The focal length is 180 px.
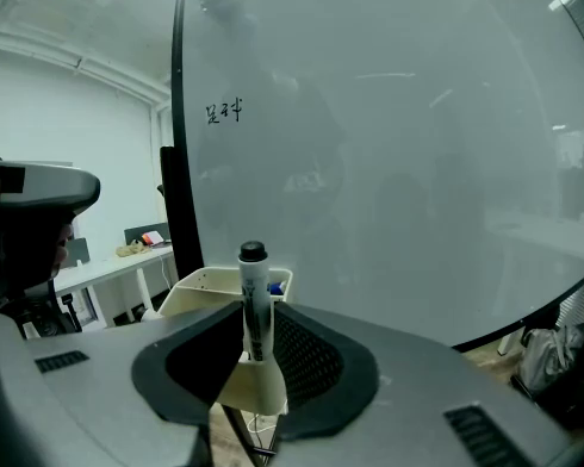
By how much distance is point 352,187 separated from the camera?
174mm

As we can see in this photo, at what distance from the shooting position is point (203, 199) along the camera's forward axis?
0.196 m

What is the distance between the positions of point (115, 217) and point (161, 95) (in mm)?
1791

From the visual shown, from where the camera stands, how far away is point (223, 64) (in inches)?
6.10

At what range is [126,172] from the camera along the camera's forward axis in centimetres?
151.8

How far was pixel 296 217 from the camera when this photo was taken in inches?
7.36

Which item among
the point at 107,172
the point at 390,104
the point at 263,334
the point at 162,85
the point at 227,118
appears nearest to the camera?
the point at 263,334

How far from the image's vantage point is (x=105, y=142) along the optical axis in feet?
3.924

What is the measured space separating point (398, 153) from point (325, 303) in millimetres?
175

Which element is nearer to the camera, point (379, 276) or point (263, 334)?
point (263, 334)

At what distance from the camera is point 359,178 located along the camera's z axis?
172 millimetres

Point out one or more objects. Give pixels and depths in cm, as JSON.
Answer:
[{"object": "tray", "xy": [190, 297], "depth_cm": 16.5}, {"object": "whiteboard marker", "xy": [253, 274], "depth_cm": 9.7}]

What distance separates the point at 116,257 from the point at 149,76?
2.285 m

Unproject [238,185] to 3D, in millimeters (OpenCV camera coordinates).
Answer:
(-58, -53, 187)

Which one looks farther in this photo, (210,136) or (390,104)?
(210,136)

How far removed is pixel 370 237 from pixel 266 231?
10.8 cm

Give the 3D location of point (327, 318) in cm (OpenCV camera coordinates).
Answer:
(1.9, 4.4, 9.1)

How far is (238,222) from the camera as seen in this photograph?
0.196m
